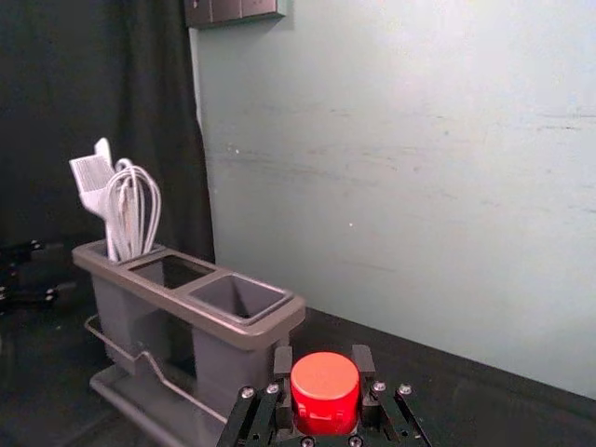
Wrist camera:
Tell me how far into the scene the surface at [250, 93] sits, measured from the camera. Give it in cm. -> 85.7 cm
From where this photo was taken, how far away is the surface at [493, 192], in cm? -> 64.6 cm
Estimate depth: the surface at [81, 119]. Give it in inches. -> 31.5 in
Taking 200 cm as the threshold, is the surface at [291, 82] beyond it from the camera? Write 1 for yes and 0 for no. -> 0
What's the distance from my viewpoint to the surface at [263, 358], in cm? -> 24.9 cm
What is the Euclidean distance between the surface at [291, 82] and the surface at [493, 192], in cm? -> 46.4 cm
